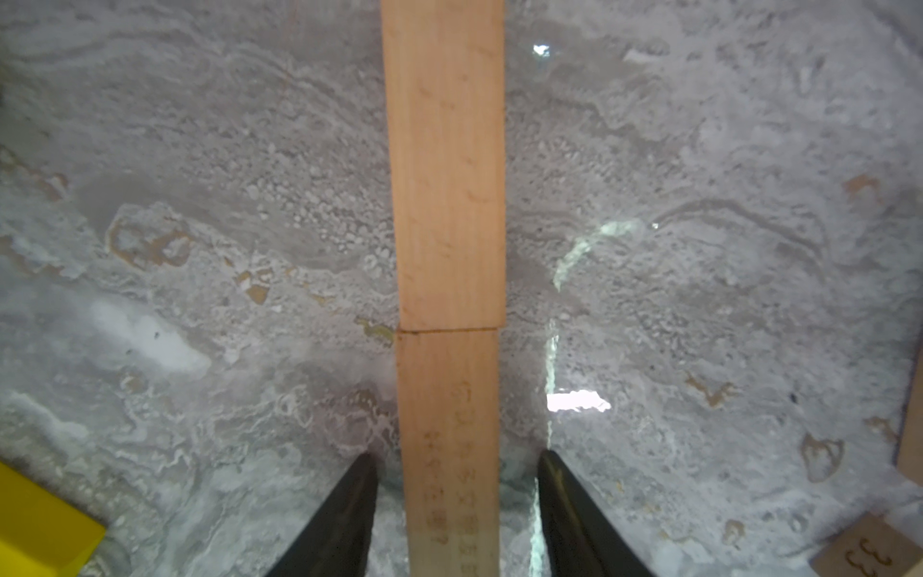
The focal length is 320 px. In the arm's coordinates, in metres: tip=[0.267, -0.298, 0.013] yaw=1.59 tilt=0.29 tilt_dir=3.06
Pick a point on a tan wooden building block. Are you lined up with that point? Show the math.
Tan wooden building block: at (447, 363)
Where the gripper would land: (458, 466)
Gap right in the image ≈ -0.003 m
Gap up in the image ≈ 0.036 m
Image right, in the arm's axes = (cos(yaw), sin(yaw)) = (cos(1.59), sin(1.59)) = (-0.019, 1.000)
Image up, in the arm's axes = (-sin(yaw), cos(yaw)) = (-1.000, -0.019)
Move = gap right × image right + gap up × image up = -0.003 × (-0.019, 1.000) + 0.036 × (-1.000, -0.019) = (-0.036, -0.004) m
Goal = tip + move = (0.267, -0.298) + (-0.036, -0.004) = (0.231, -0.302) m
Distance to move = √((-0.036)² + (-0.004)²) = 0.036 m
Lined up (within 0.02 m)? 0.036 ≥ 0.02, so no
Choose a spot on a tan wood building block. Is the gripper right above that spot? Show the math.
Tan wood building block: at (440, 37)
Where the gripper would land: (458, 466)
Gap right in the image ≈ -0.004 m
Gap up in the image ≈ 0.100 m
Image right, in the arm's axes = (cos(yaw), sin(yaw)) = (cos(1.59), sin(1.59)) = (-0.019, 1.000)
Image up, in the arm's axes = (-sin(yaw), cos(yaw)) = (-1.000, -0.019)
Move = gap right × image right + gap up × image up = -0.004 × (-0.019, 1.000) + 0.100 × (-1.000, -0.019) = (-0.100, -0.006) m
Goal = tip + move = (0.267, -0.298) + (-0.100, -0.006) = (0.167, -0.304) m
Distance to move = √((-0.100)² + (-0.006)²) = 0.100 m
Lined up (within 0.02 m)? 0.100 ≥ 0.02, so no
